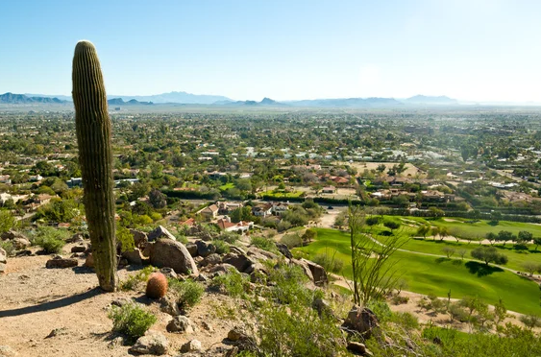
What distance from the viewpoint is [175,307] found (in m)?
9.20

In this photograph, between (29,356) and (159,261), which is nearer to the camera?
(29,356)

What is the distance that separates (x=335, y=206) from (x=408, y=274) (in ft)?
71.6

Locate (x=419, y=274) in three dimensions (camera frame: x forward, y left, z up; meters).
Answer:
(28.70, -10.47, -6.79)

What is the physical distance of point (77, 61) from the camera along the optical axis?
9345 millimetres

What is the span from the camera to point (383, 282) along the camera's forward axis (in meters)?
24.5

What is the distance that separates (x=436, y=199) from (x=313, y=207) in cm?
1674

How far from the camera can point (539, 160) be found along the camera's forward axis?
76143 mm

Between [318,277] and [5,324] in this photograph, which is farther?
[318,277]

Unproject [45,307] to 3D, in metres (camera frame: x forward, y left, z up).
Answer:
(8.89, 4.94, -2.84)

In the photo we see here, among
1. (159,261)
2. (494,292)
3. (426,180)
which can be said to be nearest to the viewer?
(159,261)

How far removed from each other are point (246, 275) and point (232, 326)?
293 cm

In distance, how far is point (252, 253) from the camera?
579 inches

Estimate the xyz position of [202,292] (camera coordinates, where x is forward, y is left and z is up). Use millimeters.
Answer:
(9779, 1644, -2743)

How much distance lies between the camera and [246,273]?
12.3 metres

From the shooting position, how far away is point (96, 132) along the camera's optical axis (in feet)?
30.6

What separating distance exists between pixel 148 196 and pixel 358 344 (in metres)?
40.8

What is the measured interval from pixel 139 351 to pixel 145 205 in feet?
115

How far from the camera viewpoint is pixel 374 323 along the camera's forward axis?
875cm

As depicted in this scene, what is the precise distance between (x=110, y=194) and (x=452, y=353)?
7955 mm

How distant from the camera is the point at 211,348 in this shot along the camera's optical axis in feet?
22.3

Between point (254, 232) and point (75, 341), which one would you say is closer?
point (75, 341)

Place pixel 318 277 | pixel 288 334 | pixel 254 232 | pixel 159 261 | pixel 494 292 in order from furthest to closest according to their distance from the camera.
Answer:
1. pixel 254 232
2. pixel 494 292
3. pixel 318 277
4. pixel 159 261
5. pixel 288 334
